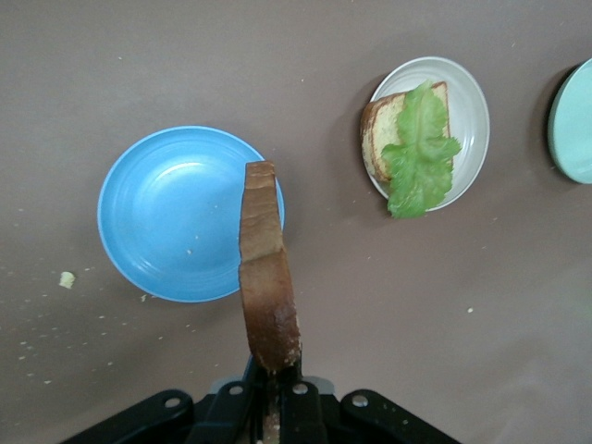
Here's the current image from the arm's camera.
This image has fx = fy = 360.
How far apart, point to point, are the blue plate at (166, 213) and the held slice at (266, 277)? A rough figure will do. 32 cm
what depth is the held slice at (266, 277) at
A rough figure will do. 11 cm
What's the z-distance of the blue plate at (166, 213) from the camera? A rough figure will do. 40 cm
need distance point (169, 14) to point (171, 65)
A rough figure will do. 5 cm
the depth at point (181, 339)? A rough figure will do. 45 cm
